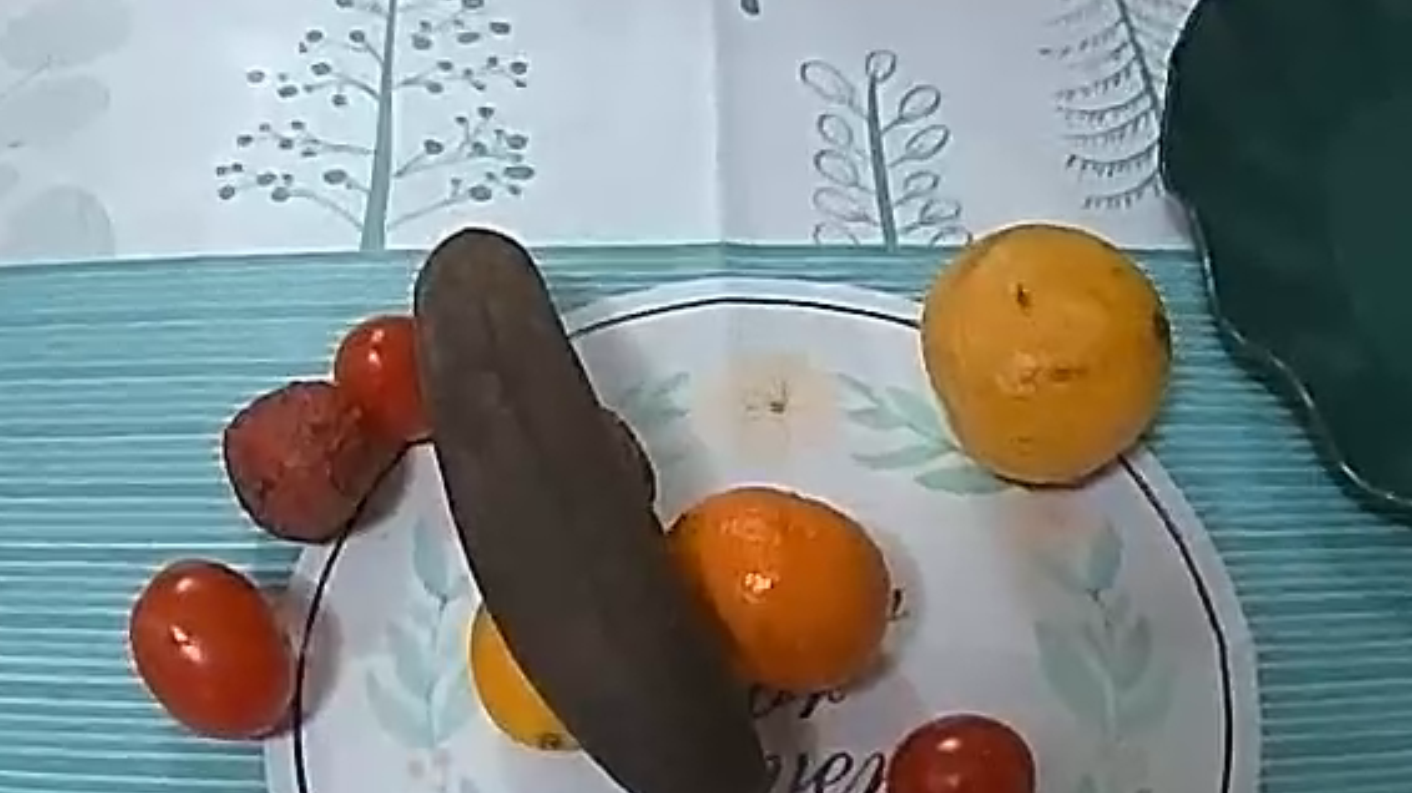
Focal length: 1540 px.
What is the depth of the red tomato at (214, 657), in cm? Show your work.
True size: about 3.6 cm
Edges: (170, 568), (254, 737)
Size in pixels = sqrt((254 - 170)^2 + (737 - 568)^2) = 189 px
Depth = focal length * true size / size in pixels = 1540 * 3.6 / 189 = 29.3 cm
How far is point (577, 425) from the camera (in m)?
0.269
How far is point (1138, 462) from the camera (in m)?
0.338
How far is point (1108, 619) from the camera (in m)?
0.316
